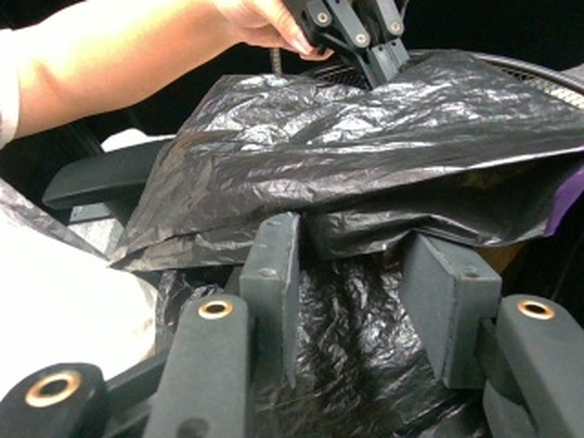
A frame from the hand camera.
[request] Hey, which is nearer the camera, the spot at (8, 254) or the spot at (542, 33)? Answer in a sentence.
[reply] The spot at (8, 254) is in front.
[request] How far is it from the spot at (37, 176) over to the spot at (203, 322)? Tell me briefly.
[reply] Close to 142.2 cm.
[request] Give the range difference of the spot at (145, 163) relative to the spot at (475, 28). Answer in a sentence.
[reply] Depth difference is -63.9 cm.
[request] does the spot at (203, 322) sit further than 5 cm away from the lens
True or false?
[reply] True.
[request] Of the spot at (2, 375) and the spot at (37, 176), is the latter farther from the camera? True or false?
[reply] True.
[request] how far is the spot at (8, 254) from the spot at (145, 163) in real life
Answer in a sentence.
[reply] They're about 22.3 cm apart.
